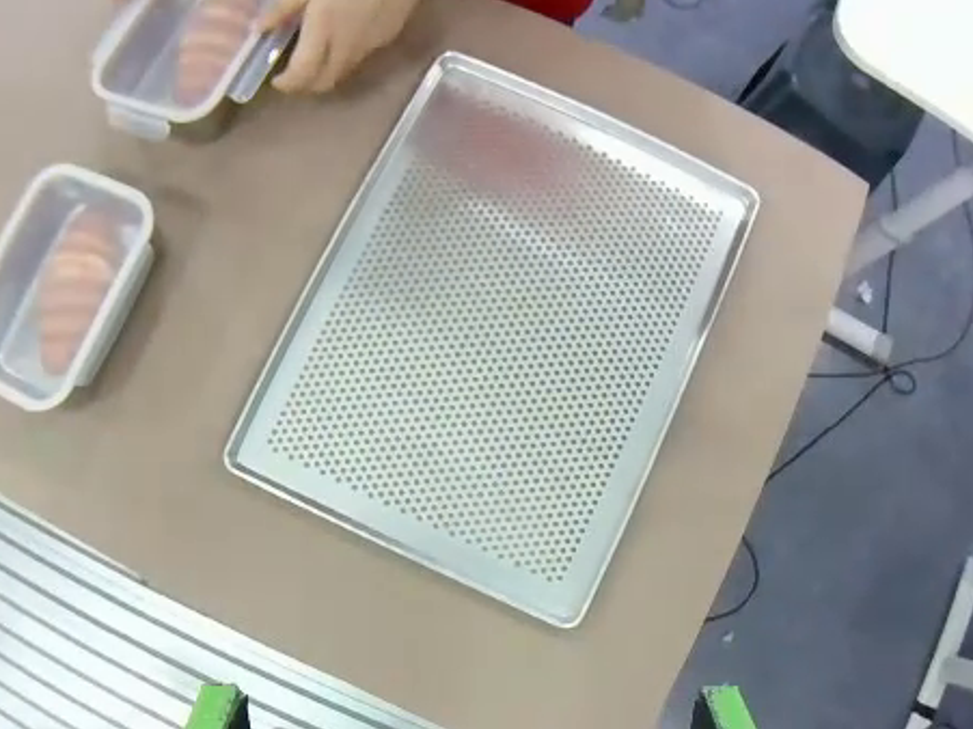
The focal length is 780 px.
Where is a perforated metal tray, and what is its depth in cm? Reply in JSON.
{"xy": [464, 397], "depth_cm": 61.0}
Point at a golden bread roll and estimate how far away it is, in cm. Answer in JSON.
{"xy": [87, 255], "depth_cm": 58.7}
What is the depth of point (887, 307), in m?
1.57
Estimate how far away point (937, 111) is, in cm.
65.4
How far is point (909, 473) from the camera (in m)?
1.55
